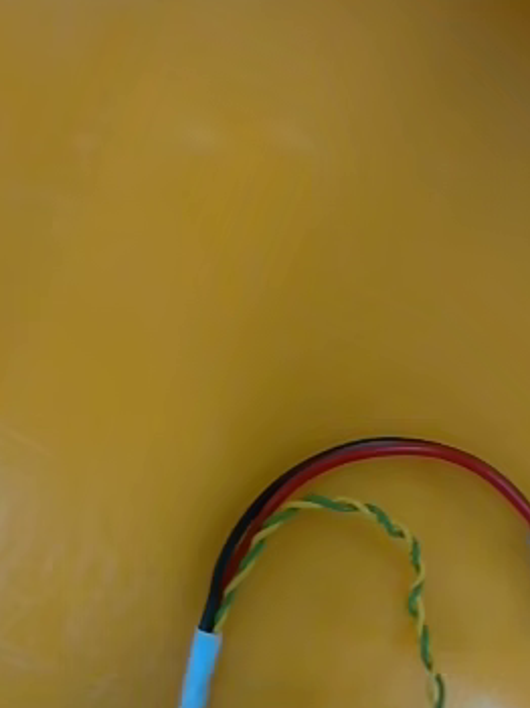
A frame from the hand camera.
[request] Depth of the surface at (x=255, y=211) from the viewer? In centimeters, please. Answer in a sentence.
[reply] The surface at (x=255, y=211) sits 12.7 centimeters from the camera.
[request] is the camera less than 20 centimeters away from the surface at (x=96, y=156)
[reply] Yep
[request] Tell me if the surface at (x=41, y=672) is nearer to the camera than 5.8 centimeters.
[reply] Nope
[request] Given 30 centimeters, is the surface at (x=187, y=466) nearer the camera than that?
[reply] Yep
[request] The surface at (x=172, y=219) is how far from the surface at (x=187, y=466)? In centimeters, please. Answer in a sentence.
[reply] A straight line from the surface at (x=187, y=466) to the surface at (x=172, y=219) would be 4.1 centimeters long.
